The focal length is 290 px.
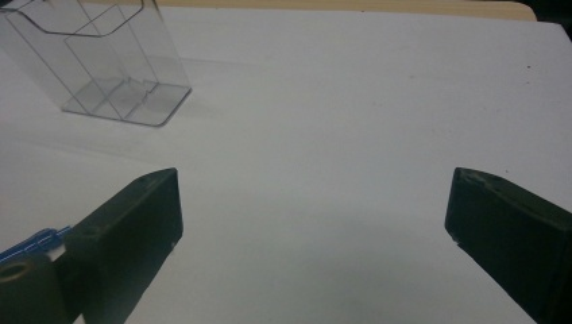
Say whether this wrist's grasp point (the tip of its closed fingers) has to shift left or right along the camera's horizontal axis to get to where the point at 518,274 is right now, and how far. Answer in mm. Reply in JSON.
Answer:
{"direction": "right", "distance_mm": 45}

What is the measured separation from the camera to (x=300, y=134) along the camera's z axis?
0.780 feet

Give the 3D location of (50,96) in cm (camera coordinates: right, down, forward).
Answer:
(-22.2, -6.1, 27.5)

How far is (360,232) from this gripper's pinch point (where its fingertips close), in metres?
0.09

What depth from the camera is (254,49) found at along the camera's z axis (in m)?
0.33

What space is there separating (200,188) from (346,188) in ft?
0.34

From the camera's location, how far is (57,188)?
230 mm

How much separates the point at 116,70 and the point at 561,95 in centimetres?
34.9

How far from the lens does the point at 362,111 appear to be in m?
0.25

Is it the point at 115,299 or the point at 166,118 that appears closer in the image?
the point at 115,299

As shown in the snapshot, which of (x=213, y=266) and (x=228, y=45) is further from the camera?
(x=228, y=45)

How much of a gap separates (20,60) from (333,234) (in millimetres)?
287

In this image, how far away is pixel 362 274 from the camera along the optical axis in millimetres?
164

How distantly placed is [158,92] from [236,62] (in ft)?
0.29

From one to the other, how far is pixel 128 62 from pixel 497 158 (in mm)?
279

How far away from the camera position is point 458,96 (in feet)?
0.81

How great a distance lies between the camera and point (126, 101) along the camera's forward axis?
0.26 m

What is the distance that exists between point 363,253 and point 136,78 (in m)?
0.22

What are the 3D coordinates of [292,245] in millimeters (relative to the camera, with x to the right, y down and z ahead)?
(4, 51, 179)

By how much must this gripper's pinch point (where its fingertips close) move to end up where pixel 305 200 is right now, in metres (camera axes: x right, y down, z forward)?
(0.005, 0.020, 0.086)

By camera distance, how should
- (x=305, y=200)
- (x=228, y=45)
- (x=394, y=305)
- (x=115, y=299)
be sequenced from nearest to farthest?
1. (x=115, y=299)
2. (x=394, y=305)
3. (x=305, y=200)
4. (x=228, y=45)

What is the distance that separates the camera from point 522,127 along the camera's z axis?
218mm

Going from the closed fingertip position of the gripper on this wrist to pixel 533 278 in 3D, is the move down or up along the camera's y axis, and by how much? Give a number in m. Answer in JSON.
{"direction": "down", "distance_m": 0.019}

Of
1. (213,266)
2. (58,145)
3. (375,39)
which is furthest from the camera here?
(375,39)

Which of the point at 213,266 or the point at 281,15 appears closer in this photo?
the point at 213,266

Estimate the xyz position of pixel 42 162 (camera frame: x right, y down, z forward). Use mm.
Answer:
(-209, 1, 250)

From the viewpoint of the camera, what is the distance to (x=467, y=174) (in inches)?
3.20
